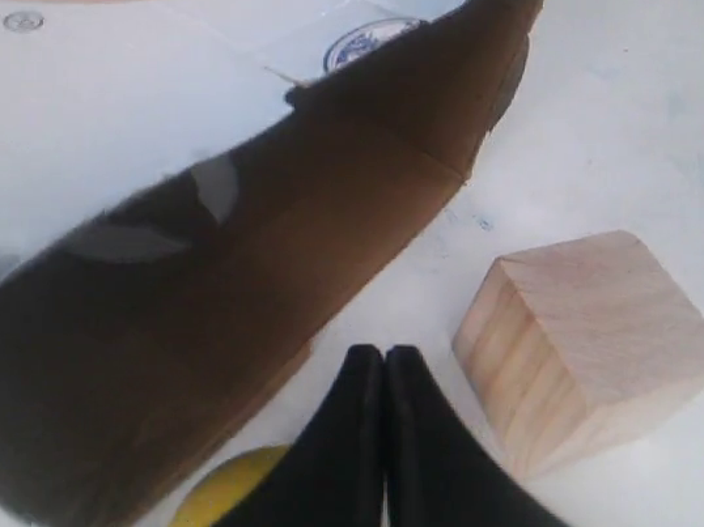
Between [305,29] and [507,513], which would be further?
[305,29]

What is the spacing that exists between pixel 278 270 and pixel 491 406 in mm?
102

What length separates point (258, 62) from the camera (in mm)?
145

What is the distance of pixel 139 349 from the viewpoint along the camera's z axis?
241 millimetres

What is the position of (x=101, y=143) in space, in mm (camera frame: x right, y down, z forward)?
(-47, -23, 121)

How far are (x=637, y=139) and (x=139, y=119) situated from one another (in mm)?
337

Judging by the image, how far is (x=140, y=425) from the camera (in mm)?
224

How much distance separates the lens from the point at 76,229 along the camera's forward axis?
0.109 m

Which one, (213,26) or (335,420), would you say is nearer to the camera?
(335,420)

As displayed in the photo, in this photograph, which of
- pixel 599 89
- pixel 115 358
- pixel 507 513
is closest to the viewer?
pixel 507 513

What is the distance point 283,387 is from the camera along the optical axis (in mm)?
244

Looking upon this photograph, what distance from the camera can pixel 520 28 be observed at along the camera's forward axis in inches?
9.67

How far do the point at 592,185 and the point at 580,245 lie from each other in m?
0.133

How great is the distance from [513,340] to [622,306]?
38 mm

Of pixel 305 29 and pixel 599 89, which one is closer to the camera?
pixel 305 29

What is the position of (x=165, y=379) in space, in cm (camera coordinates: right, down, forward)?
(-6.6, 4.1, 23.5)

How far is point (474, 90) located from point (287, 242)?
107mm

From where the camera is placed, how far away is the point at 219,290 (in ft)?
0.861

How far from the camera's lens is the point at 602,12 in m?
0.486

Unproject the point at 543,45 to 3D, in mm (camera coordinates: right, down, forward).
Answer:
(134, -153, 439)

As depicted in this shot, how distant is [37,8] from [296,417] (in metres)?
0.154

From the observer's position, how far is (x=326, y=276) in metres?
0.275

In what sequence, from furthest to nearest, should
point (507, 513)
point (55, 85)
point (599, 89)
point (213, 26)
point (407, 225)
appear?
point (599, 89), point (407, 225), point (213, 26), point (55, 85), point (507, 513)
